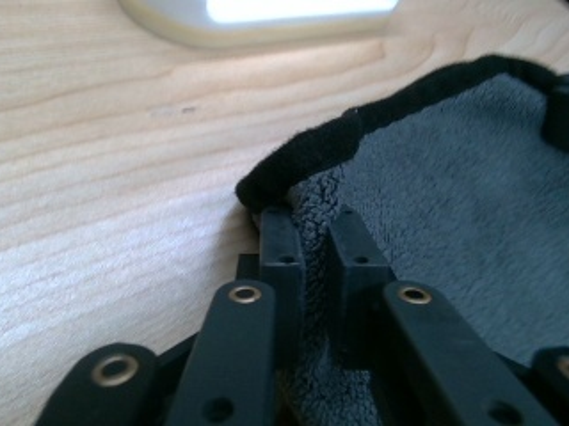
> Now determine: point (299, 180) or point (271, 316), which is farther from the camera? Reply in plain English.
Point (299, 180) is the farther one.
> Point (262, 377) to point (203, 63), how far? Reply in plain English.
Around 5.7 inches, point to point.
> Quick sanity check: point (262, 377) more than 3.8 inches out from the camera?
no
